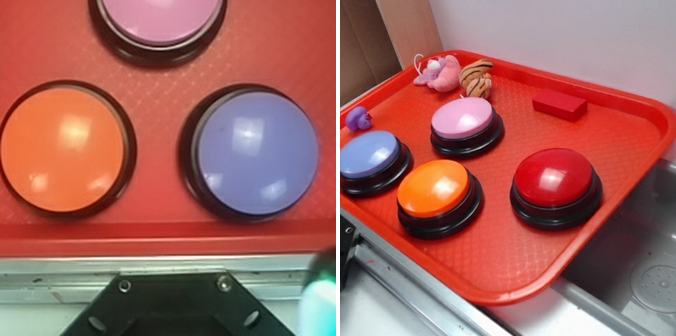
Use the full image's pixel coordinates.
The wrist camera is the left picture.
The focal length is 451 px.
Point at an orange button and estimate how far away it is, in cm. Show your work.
Location: (64, 149)
Edges: (66, 82), (66, 216)
Apparent size = 216 − 82 = 134 px
Actual size ≈ 7.8 cm
Distance = focal length × actual size / apparent size = 451 × 7.8 / 134 = 26.3 cm
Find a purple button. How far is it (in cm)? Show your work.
Location: (256, 151)
Edges: (246, 219), (262, 88)
Apparent size = √((262 − 246)² + (219 − 88)²) = 132 px
Actual size ≈ 7.7 cm
Distance = focal length × actual size / apparent size = 451 × 7.7 / 132 = 26.3 cm
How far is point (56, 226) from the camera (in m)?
0.290
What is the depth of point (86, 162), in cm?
25.8
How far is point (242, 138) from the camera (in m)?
0.258
